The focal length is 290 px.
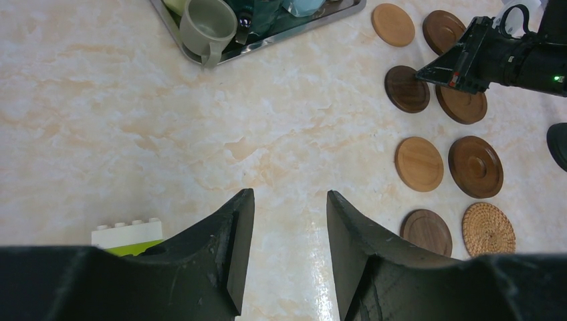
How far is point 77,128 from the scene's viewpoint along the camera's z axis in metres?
0.328

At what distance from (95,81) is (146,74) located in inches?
2.28

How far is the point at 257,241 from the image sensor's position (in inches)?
13.97

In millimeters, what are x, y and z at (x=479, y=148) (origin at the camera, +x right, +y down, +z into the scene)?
(335, -22, 502)

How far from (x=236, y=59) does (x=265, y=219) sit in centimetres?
22.9

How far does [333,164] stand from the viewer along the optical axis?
416 millimetres

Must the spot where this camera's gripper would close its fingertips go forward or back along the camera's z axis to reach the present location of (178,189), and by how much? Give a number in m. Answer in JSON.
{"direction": "forward", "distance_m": 0.194}

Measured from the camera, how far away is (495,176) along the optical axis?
1.628 feet

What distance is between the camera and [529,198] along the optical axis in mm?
517

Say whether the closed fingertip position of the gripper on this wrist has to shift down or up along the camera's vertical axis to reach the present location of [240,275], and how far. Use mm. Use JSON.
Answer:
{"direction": "down", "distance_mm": 24}

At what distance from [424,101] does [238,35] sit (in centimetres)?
33.3

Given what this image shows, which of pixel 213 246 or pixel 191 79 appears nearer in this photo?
pixel 213 246

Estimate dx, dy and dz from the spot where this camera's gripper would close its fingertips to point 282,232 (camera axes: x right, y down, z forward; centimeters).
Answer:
(-0.7, 7.2, 21.8)

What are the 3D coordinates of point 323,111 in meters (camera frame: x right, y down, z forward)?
(0.054, -0.074, 0.436)

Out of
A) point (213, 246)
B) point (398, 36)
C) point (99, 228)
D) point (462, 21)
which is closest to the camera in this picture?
point (213, 246)

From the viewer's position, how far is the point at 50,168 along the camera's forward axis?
0.310m

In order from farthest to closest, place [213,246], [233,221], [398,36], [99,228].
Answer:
[398,36] > [99,228] > [233,221] > [213,246]

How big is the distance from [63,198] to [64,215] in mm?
18

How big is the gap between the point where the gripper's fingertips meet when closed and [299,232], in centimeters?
23.6

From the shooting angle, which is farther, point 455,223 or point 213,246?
point 455,223

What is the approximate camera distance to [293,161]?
39.9cm

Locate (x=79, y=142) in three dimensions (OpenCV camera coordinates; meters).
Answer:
(-0.237, -0.020, 0.325)

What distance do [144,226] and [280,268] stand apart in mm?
164

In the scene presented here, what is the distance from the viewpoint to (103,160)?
327 millimetres

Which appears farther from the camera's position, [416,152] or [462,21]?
[462,21]

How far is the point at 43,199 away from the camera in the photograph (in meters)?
0.300

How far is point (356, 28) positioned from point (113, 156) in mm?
429
